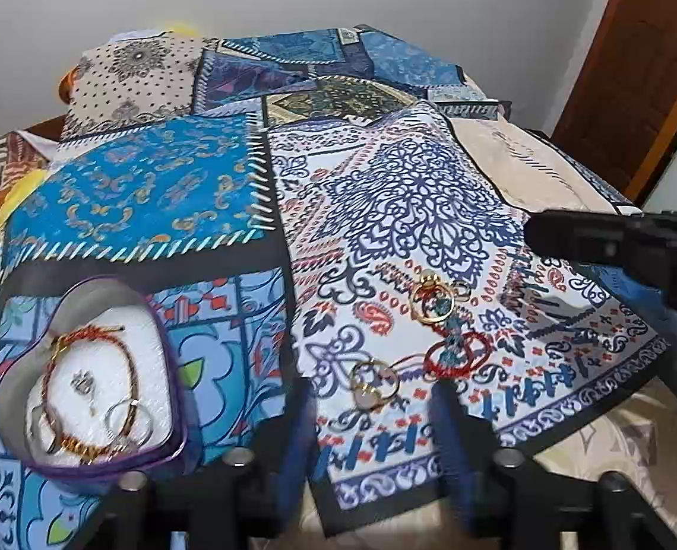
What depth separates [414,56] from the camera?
675mm

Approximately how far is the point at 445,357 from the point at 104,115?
0.57m

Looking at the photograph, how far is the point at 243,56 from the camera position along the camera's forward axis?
1.923 feet

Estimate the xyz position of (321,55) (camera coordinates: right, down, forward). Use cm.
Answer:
(-4.7, -46.9, 67.9)

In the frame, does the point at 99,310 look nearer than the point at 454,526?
No

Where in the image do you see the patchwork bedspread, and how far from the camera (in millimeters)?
[422,212], 196 millimeters

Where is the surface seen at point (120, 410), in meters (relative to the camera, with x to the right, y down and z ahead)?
(-0.091, 0.053, 0.124)

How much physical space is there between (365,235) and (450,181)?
3.16 inches

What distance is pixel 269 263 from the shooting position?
0.705 feet

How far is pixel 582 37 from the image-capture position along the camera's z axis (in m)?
1.43

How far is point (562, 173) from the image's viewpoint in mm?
313

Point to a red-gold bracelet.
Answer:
(133,381)

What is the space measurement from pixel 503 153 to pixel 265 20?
4.194ft

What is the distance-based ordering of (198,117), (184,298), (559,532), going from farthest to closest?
(198,117) > (184,298) > (559,532)

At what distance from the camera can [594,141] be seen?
61.65 inches

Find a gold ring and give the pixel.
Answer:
(373, 385)

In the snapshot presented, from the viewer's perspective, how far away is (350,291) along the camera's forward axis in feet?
0.51

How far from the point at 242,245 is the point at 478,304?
0.14 metres

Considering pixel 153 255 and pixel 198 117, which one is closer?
pixel 153 255

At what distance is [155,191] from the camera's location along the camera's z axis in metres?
0.25
